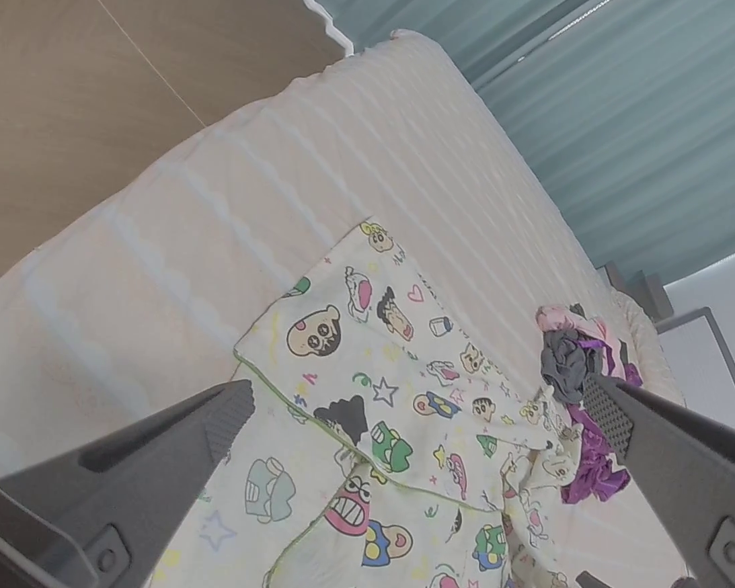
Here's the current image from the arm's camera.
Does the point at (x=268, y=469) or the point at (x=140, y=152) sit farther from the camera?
The point at (x=140, y=152)
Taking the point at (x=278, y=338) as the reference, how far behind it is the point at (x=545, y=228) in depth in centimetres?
73.8 cm
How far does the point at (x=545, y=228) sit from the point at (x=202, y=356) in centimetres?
106.6 cm
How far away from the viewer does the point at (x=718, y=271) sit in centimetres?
147.9 cm
